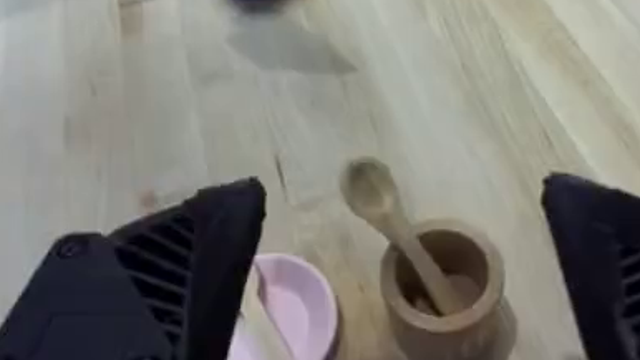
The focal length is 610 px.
Between the pink plate at <290, 317> and the wooden spoon at <402, 238>, the one that lies farther from the camera is the pink plate.
The wooden spoon at <402, 238> and the pink plate at <290, 317> sit about 0.092 m from each other.
The camera is separated from the brown container at <440, 292> by 0.284 m.
